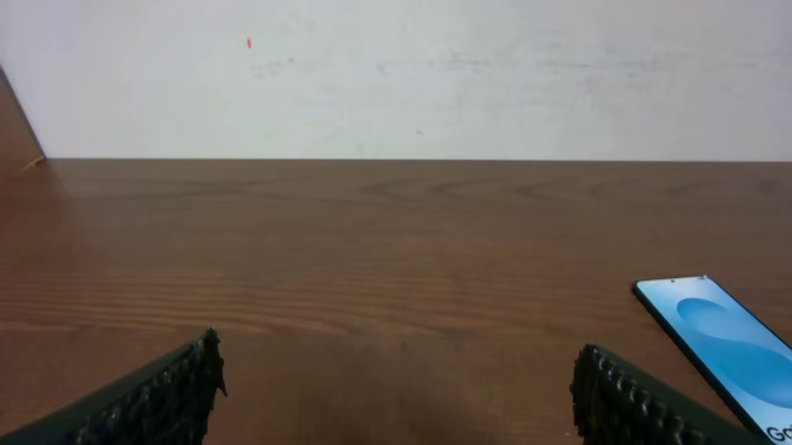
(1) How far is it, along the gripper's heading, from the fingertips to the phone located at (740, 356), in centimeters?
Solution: around 15.0 cm
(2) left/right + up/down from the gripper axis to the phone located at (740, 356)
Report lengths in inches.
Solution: right by 9.9 in; down by 5.7 in
